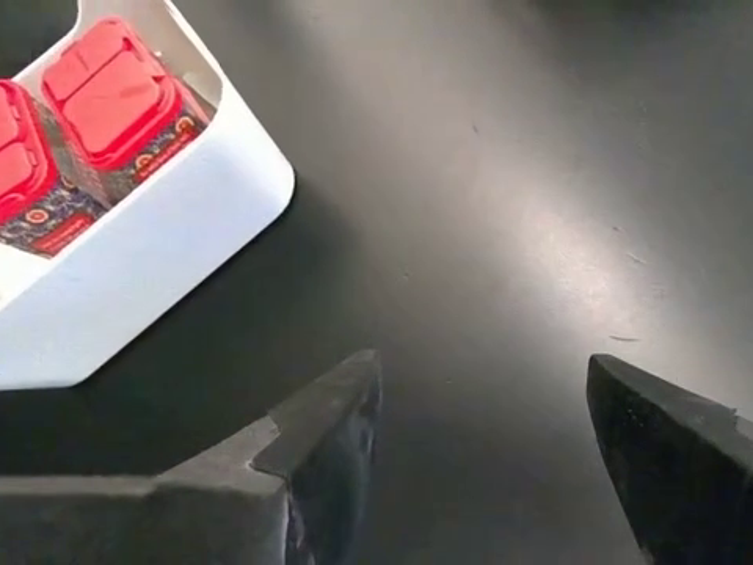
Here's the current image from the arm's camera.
**How far do I need to slide sideways to line up with the white bin at x=167, y=236?
A. right: 132 millimeters
B. left: 132 millimeters**
B

**How much more forward travel do the fingers need to be level with the white bin at x=167, y=236?
A. 442 millimeters
B. 65 millimeters
C. 123 millimeters
D. 233 millimeters**
C

